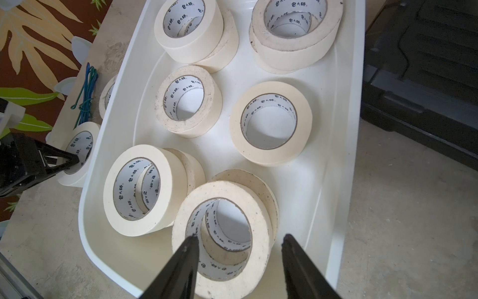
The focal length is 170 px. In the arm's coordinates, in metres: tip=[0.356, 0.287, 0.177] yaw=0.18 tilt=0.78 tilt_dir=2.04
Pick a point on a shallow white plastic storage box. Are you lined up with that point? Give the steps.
Shallow white plastic storage box: pixel (311, 184)
Where the gripper would land if lowered straight down: (261, 224)
Gap right in the image ≈ 0.062 m
Gap up in the image ≈ 0.045 m
Image right, in the arm's axes = (cos(yaw), sin(yaw)) = (cos(0.18), sin(0.18)) = (0.984, 0.179)
Image up, in the arm's axes = (-sin(yaw), cos(yaw)) = (-0.179, 0.984)
Move = gap right × image right + gap up × image up = 0.062 × (0.984, 0.179) + 0.045 × (-0.179, 0.984) = (0.053, 0.055) m
Goal = tip + move = (0.356, 0.287) + (0.053, 0.055) = (0.409, 0.342) m
Length of the move = √(0.053² + 0.055²) = 0.076 m
Lined up (within 0.02 m)? 0.076 ≥ 0.02, so no
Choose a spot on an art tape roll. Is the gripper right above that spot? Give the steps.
Art tape roll: pixel (190, 78)
Where the gripper would land if lowered straight down: (261, 224)
Gap right in the image ≈ -0.129 m
Gap up in the image ≈ 0.220 m
Image right, in the arm's axes = (cos(yaw), sin(yaw)) = (cos(0.18), sin(0.18)) = (0.984, 0.179)
Image up, in the arm's axes = (-sin(yaw), cos(yaw)) = (-0.179, 0.984)
Move = gap right × image right + gap up × image up = -0.129 × (0.984, 0.179) + 0.220 × (-0.179, 0.984) = (-0.166, 0.193) m
Goal = tip + move = (0.356, 0.287) + (-0.166, 0.193) = (0.190, 0.480) m
Length of the move = √((-0.166)² + 0.193²) = 0.255 m
Lined up (within 0.02 m)? 0.255 ≥ 0.02, so no
